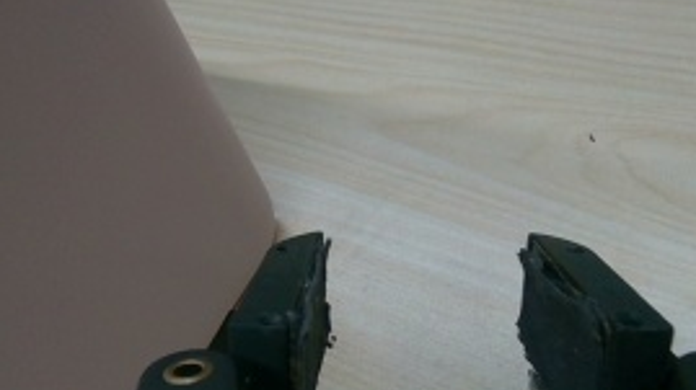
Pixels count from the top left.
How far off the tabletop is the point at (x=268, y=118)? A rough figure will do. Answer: It's 0 mm up.
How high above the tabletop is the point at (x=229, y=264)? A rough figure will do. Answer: Its height is 19 mm.
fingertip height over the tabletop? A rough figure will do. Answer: The tips are 58 mm up.
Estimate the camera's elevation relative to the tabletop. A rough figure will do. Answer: The camera is at 155 mm.
